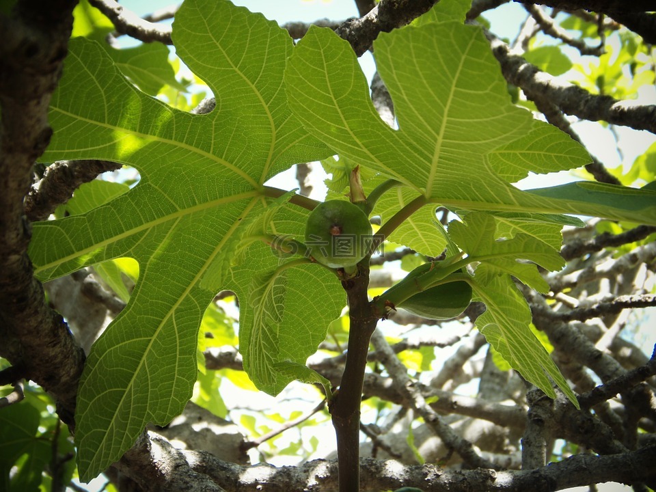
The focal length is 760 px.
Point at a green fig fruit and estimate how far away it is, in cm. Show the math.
Pixel: (437, 298)
Edge pixels: (392, 288), (471, 300)
Size in pixels = sqrt((471 - 392)**2 + (300 - 288)**2) = 80 px
Physical size ~ 3.6 cm
Depth = focal length * physical size / size in pixels = 760 * 3.6 / 80 = 34.2 cm
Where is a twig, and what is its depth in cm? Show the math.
Pixel: (423, 405)
Edge pixels: (371, 338), (476, 467)
Size in pixels = sqrt((476 - 371)**2 + (467 - 338)**2) = 166 px
Physical size ~ 13.9 cm
Depth = focal length * physical size / size in pixels = 760 * 13.9 / 166 = 63.6 cm
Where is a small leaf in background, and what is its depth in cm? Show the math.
Pixel: (515, 331)
Edge pixels: (477, 268), (577, 407)
Size in pixels = sqrt((577 - 477)**2 + (407 - 268)**2) = 171 px
Physical size ~ 8.1 cm
Depth = focal length * physical size / size in pixels = 760 * 8.1 / 171 = 36.0 cm
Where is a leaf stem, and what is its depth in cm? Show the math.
Pixel: (293, 199)
Edge pixels: (262, 188), (318, 204)
Size in pixels = sqrt((318 - 262)**2 + (204 - 188)**2) = 58 px
Physical size ~ 2.8 cm
Depth = focal length * physical size / size in pixels = 760 * 2.8 / 58 = 36.7 cm
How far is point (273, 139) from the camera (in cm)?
36.4
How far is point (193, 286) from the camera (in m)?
0.38
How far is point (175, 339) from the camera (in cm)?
37.9
